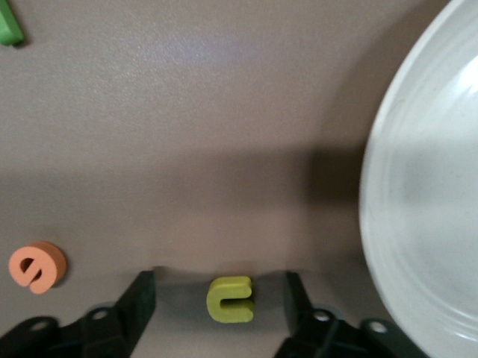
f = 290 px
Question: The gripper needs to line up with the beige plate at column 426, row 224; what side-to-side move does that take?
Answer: Something like 10.0 centimetres to the right.

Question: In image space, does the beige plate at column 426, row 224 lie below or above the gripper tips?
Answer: The beige plate at column 426, row 224 appears above the gripper tips in the image.

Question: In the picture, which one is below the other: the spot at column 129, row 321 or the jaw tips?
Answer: The spot at column 129, row 321 appears below the jaw tips in the picture.

